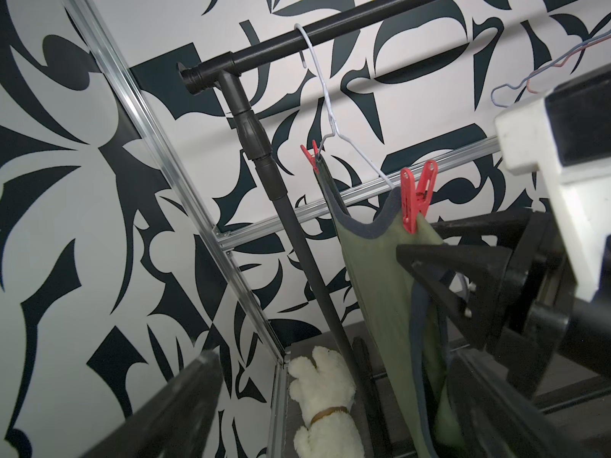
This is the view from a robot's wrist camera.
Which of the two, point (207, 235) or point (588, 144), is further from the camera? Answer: point (207, 235)
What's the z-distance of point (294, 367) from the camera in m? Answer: 0.625
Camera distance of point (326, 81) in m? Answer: 0.537
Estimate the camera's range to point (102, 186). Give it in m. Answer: 0.436
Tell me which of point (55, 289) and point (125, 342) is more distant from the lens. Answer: point (125, 342)
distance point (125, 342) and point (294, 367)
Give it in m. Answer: 0.357
